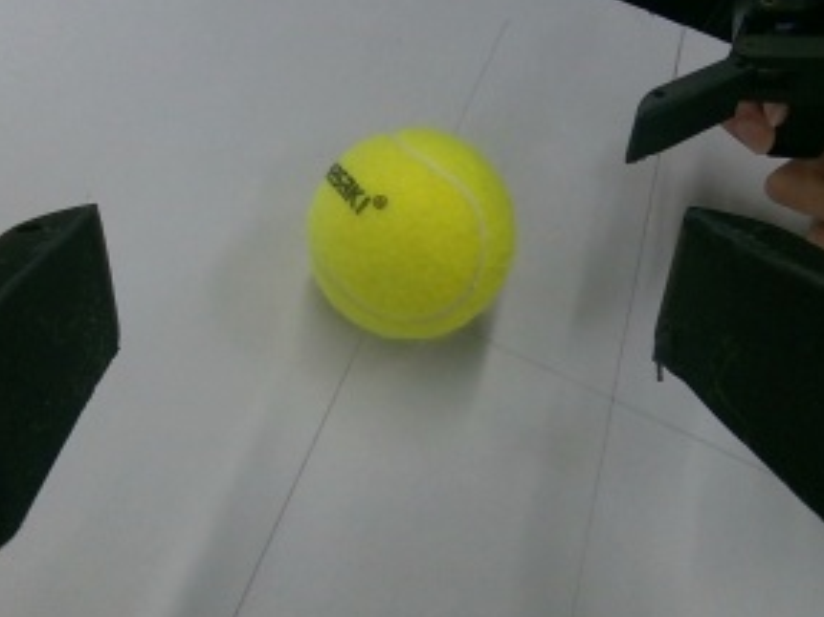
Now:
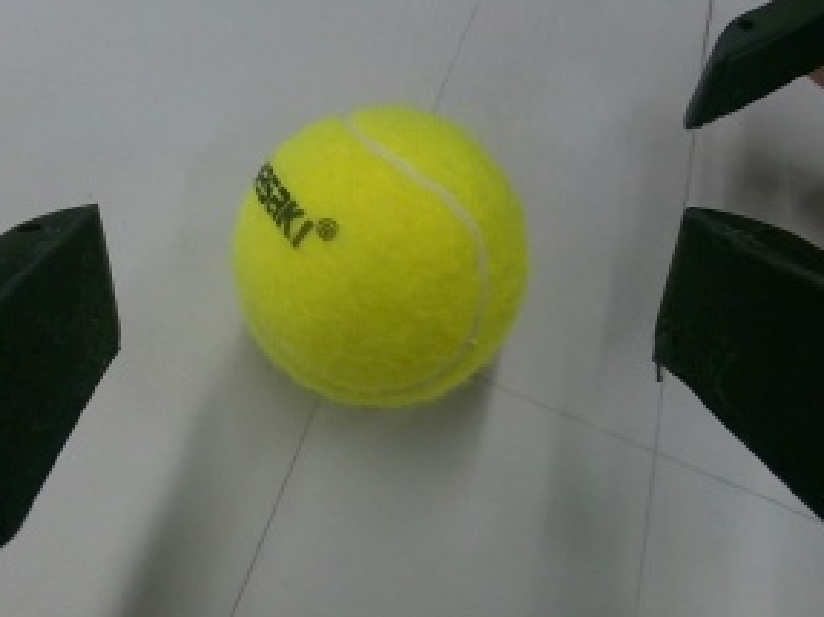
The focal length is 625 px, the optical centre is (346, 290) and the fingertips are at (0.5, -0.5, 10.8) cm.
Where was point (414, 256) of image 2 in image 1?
[437, 221]
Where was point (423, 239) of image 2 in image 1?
[443, 210]
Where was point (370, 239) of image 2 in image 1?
[408, 209]
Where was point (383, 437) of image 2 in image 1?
[409, 371]
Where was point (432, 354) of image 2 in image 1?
[446, 289]
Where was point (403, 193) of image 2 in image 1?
[431, 180]
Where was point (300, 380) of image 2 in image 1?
[351, 315]
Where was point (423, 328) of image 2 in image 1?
[442, 270]
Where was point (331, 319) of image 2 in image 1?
[380, 262]
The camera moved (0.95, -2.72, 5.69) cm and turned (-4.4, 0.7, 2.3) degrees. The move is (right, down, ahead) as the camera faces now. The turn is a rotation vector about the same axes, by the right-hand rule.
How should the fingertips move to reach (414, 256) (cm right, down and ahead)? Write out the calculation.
Match in image 1: (437, 221)
Lens distortion: small
Corrected for the turn = (437, 221) rotated by (4.4, -0.7, -2.3) degrees = (426, 169)
Parallax in y = 169 - 256 = -87 px
Pixels from centre = 169 - 290 = -121 px
Depth = (focal length * move down - pixels from centre * move ahead) / parallax = (625 * (-2.72) - (-121) * 5.69) / (-87) = (-1700 - (-688.49)) / (-87) = -1011.51 / (-87) = 11.6 cm
Right of the camera = (x - centre x) * depth / focal length = (414 - 346) * 11.6 / 625 = 1.3 cm
Down from the camera = (y - centre y) * depth / focal length = (256 - 290) * 11.6 / 625 = -0.6 cm
Offset = (right, down, depth) - fingertips = (1.3, -0.6, 11.6) - (0.5, -0.5, 10.8) = (0.8, -0.1, 0.8) cm
Is that point where the fingertips would close? maybe
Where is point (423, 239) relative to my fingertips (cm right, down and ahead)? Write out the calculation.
Match in image 1: (443, 210)
Lens distortion: small
Corrected for the turn = (443, 210) rotated by (4.4, -0.7, -2.3) degrees = (432, 157)
Parallax in y = 157 - 239 = -82 px
Pixels from centre = 157 - 290 = -133 px
Depth = (focal length * move down - pixels from centre * move ahead) / parallax = (625 * (-2.72) - (-133) * 5.69) / (-82) = (-1700 - (-756.77)) / (-82) = -943.23 / (-82) = 11.5 cm
Right of the camera = (x - centre x) * depth / focal length = (423 - 346) * 11.5 / 625 = 1.4 cm
Down from the camera = (y - centre y) * depth / focal length = (239 - 290) * 11.5 / 625 = -0.9 cm
Offset = (right, down, depth) - fingertips = (1.4, -0.9, 11.5) - (0.5, -0.5, 10.8) = (0.9, -0.4, 0.7) cm
Is that point where the fingertips would close? maybe
